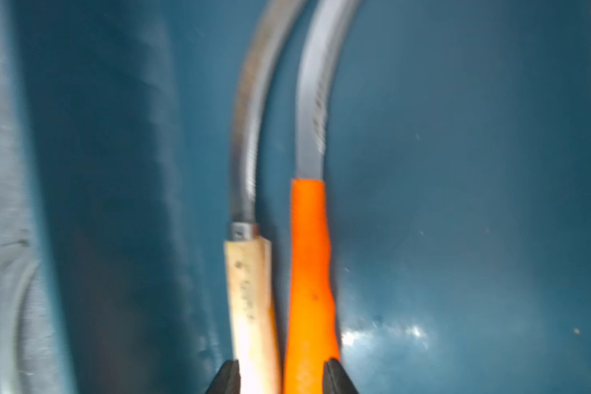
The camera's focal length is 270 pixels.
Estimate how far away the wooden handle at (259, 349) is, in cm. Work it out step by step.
Physical size ≈ 2.2 cm
Edges: (234, 352), (278, 348)
Apparent size = √((278 - 234)² + (352 - 348)²) = 44 px
Depth = focal length × physical size / apparent size = 270 × 2.2 / 44 = 13.5 cm
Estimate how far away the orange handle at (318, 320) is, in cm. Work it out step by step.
Physical size ≈ 2.2 cm
Edges: (289, 320), (334, 321)
Apparent size = √((334 - 289)² + (321 - 320)²) = 45 px
Depth = focal length × physical size / apparent size = 270 × 2.2 / 45 = 13.2 cm
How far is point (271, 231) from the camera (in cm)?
14.8
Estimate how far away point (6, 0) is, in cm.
9.9
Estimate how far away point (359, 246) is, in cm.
13.7
